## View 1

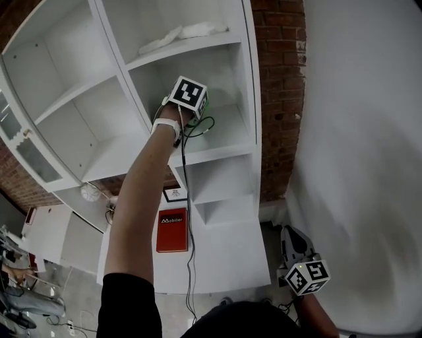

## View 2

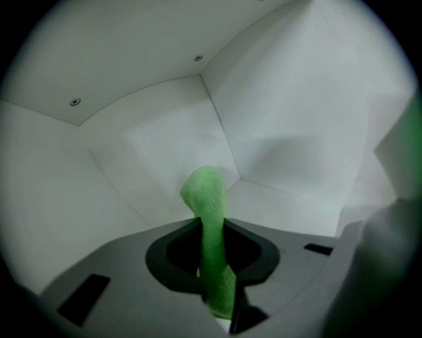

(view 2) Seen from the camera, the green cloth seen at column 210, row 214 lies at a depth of 9.5 cm.
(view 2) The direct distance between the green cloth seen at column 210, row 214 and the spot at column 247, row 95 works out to 18.2 cm.
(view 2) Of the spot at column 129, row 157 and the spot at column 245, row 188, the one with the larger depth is the spot at column 245, row 188.
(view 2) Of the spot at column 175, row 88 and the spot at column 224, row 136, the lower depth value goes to the spot at column 175, row 88.
